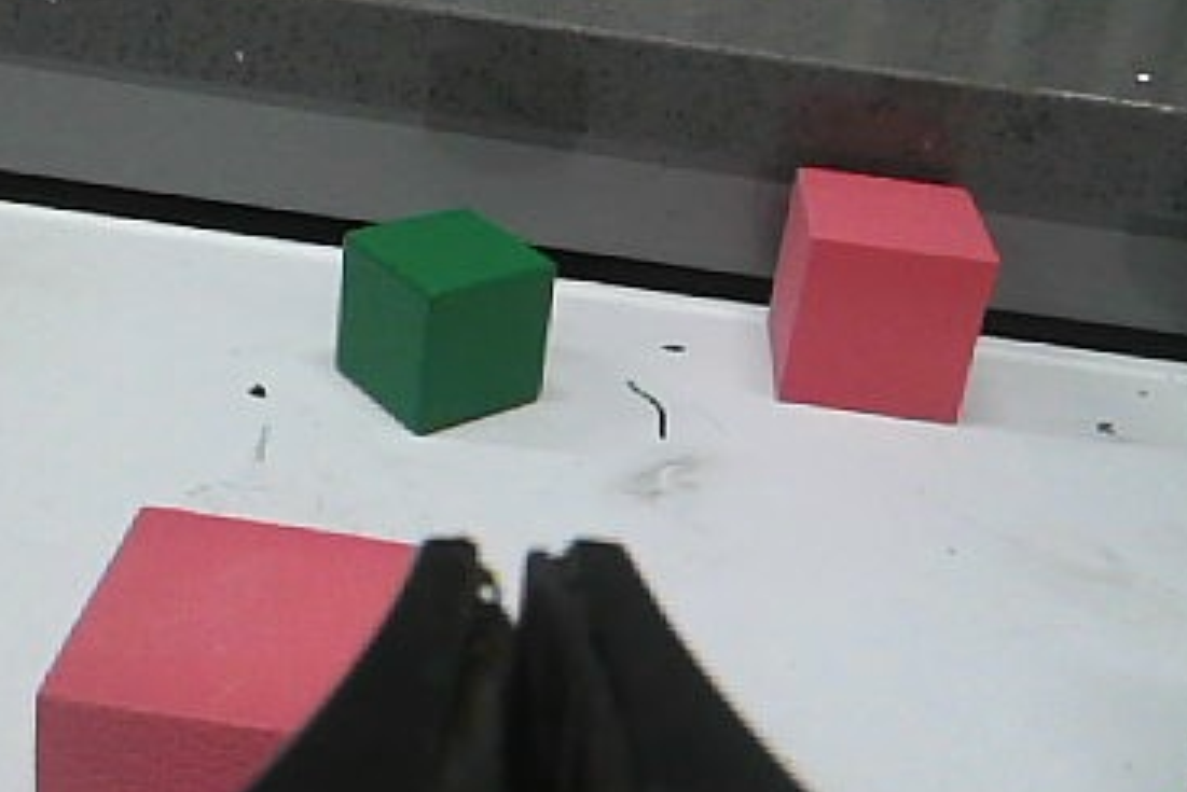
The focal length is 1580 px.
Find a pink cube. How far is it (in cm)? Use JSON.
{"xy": [884, 276], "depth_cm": 49.6}
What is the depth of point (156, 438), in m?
0.459
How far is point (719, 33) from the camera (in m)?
0.555
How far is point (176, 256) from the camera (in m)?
0.561
